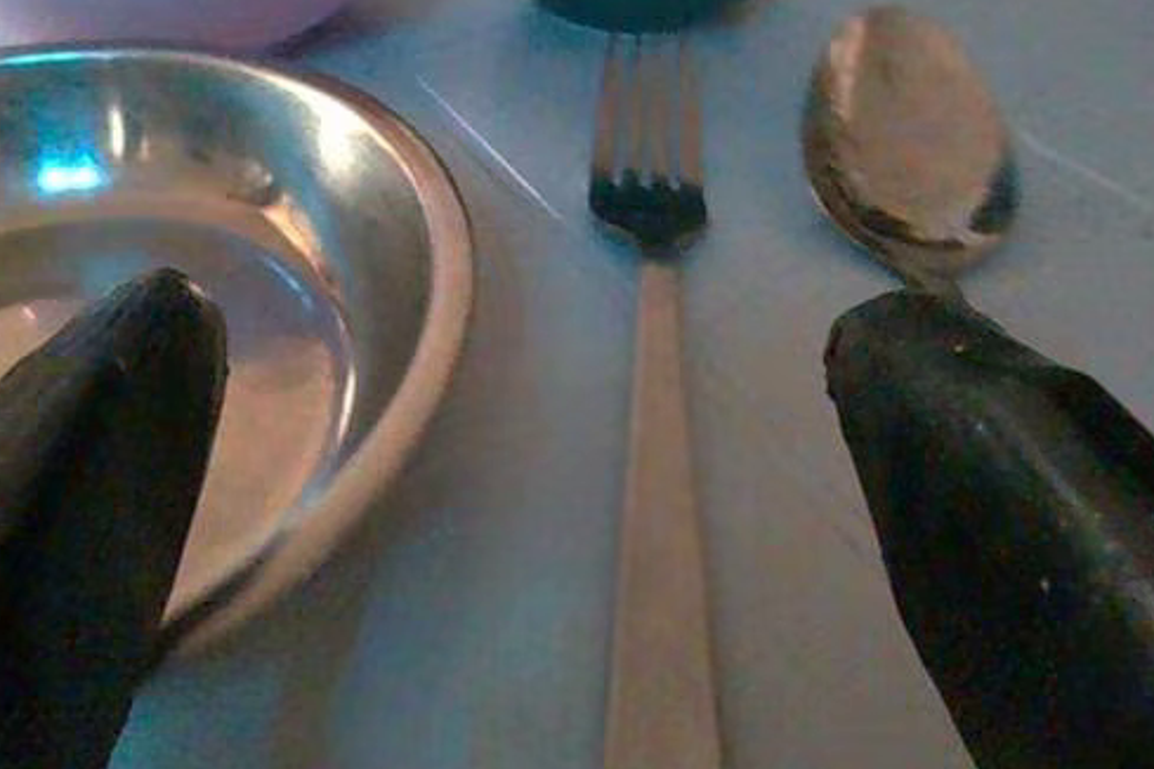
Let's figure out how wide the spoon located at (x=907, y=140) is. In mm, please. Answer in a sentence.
The real width of the spoon located at (x=907, y=140) is roughly 46 millimeters.
